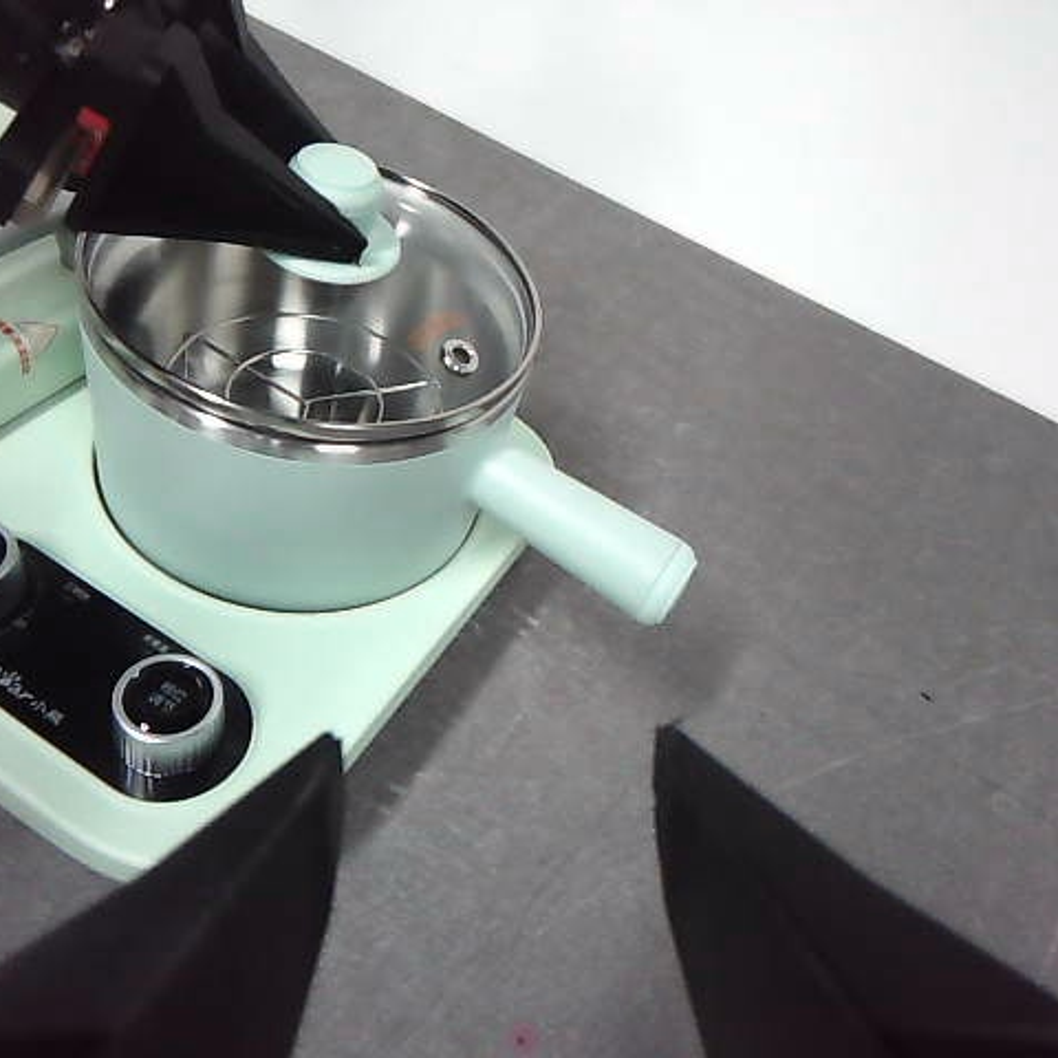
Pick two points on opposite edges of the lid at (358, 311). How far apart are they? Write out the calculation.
True size: about 14.5 cm
Endpoints: (122, 364), (525, 275)
Size in pixels = sqrt((525 - 122)^2 + (364 - 275)^2) = 413 px
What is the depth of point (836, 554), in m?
0.539
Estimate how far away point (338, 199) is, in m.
0.317
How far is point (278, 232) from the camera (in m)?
0.311
